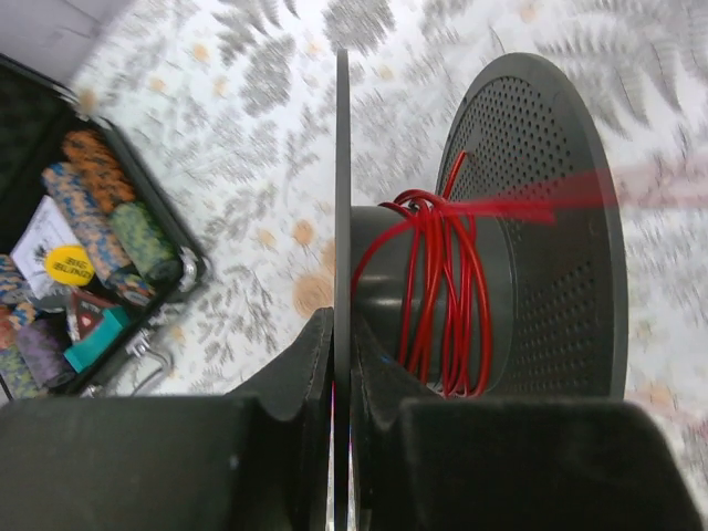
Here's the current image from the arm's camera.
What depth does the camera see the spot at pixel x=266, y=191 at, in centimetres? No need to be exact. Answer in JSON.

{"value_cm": 39}

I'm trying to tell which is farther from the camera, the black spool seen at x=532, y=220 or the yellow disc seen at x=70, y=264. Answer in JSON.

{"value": "yellow disc"}

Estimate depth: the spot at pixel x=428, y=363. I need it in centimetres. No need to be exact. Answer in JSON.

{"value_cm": 16}

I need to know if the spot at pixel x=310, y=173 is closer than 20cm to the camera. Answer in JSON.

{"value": false}

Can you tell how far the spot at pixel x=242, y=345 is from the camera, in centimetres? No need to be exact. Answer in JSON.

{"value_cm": 40}

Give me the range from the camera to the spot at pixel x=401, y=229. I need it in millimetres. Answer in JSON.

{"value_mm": 168}

